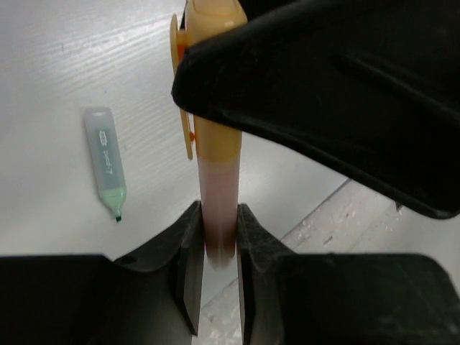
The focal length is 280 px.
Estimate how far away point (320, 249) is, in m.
0.39
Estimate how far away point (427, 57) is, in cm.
5.7
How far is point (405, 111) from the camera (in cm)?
6.4
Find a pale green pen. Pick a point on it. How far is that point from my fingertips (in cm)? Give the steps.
Where the fingertips would meet: pixel (221, 207), depth ≈ 14.9 cm
Pale green pen: pixel (98, 118), depth ≈ 24.5 cm
Forward = object depth − fingertip depth = 24.5 − 14.9 = 9.6 cm
Right of the fingertips ≈ -11.2 cm
Down from the fingertips ≈ -6.7 cm
Straight-line distance = √(forward² + right² + down²) = √(9.6² + (-11.2)² + (-6.7)²) = 16.2 cm
